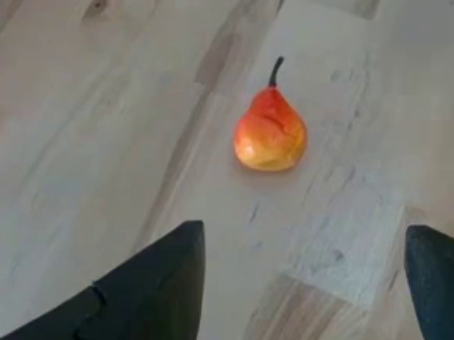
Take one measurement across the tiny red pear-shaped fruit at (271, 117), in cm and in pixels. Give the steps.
Real span ≈ 2.8 cm
Endpoints: (250, 103), (306, 140)
Span in the image = √((306 - 250)² + (140 - 103)²) = 67 px
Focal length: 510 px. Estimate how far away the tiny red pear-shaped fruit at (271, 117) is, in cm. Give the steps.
Distance = focal length · real span / span in the image = 510 · 2.8 / 67 = 21.3 cm
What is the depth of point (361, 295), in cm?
20.7
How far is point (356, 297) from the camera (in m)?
0.207
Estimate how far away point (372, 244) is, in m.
0.213
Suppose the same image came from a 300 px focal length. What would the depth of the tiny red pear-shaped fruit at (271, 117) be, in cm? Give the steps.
Distance = focal length · real span / span in the image = 300 · 2.8 / 67 = 12.5 cm
